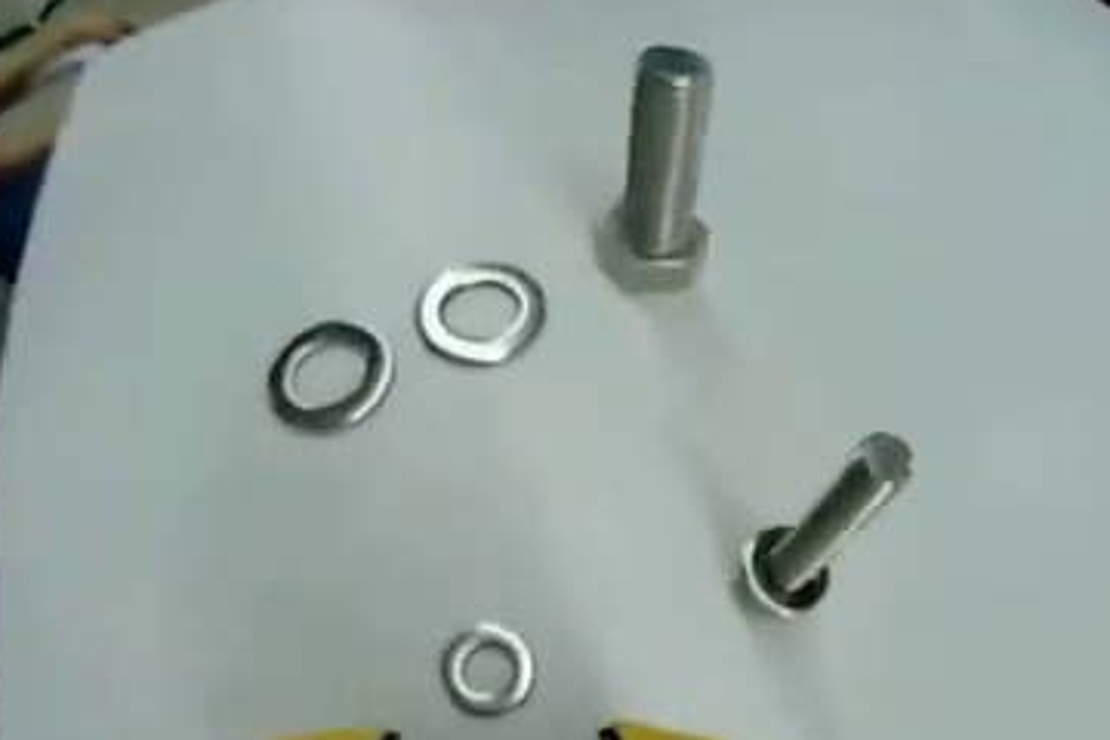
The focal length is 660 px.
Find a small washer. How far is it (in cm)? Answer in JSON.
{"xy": [528, 306], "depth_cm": 18.0}
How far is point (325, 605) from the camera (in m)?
0.144
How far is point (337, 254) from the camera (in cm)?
20.1
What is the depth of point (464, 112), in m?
0.237
